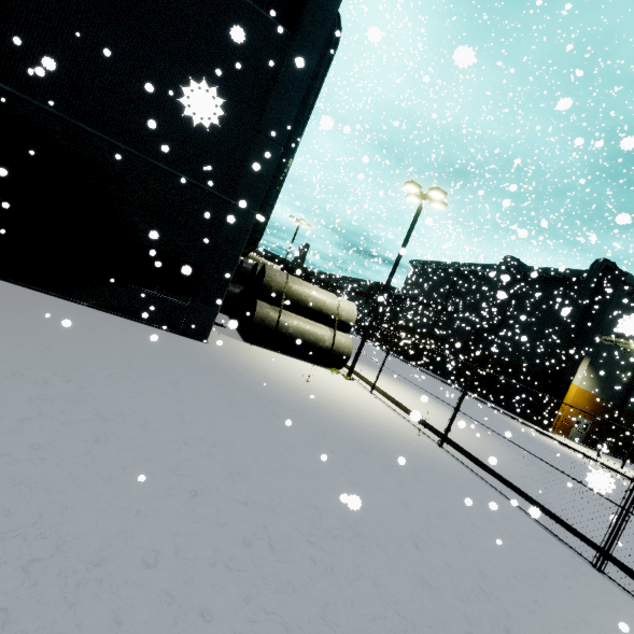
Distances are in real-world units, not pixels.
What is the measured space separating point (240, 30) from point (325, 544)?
5.99m

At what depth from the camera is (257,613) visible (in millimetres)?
3201

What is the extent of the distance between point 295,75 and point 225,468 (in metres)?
12.7

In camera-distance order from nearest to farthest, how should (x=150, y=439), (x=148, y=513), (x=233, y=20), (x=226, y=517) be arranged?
1. (x=148, y=513)
2. (x=226, y=517)
3. (x=150, y=439)
4. (x=233, y=20)

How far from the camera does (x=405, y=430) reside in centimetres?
1199

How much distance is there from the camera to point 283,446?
692 centimetres

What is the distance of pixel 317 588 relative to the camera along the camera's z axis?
12.3 feet

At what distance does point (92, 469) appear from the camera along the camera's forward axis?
4.22 meters

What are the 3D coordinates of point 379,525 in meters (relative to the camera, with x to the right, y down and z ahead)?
(1.02, 3.40, 5.45)

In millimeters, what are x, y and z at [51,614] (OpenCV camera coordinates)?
(-2004, 2251, 2574)

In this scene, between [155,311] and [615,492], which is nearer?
[155,311]

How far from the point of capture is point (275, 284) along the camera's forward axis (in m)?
16.9

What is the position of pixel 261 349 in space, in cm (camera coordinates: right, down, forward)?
(-253, 152, 1578)

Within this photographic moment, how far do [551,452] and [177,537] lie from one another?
25.1m

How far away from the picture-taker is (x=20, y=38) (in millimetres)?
9808

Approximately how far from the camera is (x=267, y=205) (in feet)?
55.5

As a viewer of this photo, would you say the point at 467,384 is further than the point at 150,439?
Yes

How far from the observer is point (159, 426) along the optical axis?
579cm

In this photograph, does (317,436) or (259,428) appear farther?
(317,436)

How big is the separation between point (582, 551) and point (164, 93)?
16.9m

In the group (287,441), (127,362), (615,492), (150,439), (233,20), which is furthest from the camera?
(615,492)

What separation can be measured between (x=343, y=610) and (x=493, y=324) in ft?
138

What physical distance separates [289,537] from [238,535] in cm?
70
